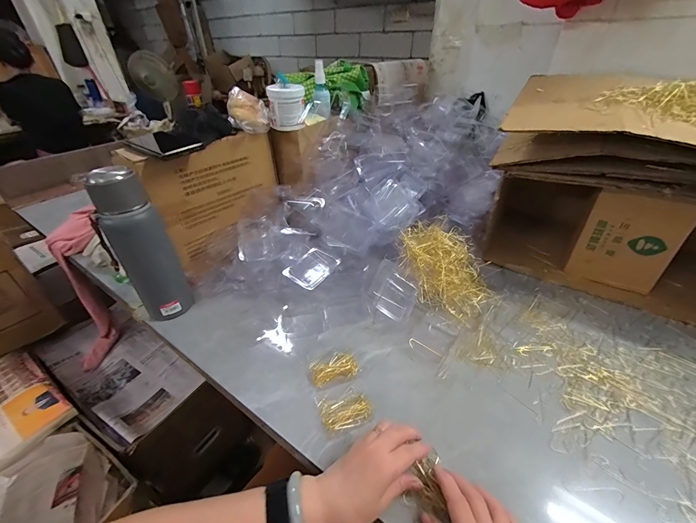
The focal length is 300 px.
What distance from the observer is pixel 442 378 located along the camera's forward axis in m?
0.468

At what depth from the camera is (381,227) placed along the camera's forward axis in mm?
625

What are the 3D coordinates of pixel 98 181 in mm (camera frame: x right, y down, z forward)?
(-361, -116, 436)

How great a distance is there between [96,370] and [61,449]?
24.6 centimetres

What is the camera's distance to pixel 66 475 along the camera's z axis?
0.746m

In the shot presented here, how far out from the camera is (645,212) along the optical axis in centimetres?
55.4

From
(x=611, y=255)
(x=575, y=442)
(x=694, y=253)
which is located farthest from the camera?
(x=694, y=253)

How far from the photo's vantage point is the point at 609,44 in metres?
0.666

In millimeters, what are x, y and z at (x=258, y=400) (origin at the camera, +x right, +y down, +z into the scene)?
(-134, 207, 451)

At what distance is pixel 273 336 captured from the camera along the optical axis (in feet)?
1.775

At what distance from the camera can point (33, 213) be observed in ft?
3.541

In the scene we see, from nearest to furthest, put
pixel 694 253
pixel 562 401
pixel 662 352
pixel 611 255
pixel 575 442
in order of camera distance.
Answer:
pixel 575 442 < pixel 562 401 < pixel 662 352 < pixel 611 255 < pixel 694 253

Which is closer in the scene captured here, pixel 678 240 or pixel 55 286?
pixel 678 240

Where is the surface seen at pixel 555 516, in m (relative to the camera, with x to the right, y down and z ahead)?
(0.229, 0.282, 0.333)

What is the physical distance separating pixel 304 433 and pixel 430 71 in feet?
3.721

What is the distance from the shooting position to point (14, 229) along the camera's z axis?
6.069ft

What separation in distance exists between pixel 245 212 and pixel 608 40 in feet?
2.961

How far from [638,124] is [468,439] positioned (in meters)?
0.535

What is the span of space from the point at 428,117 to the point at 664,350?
71.9 cm

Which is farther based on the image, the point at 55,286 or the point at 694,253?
the point at 55,286

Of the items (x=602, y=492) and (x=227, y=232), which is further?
(x=227, y=232)

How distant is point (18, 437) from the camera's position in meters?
0.688

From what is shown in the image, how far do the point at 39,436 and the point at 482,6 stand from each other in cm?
160.4
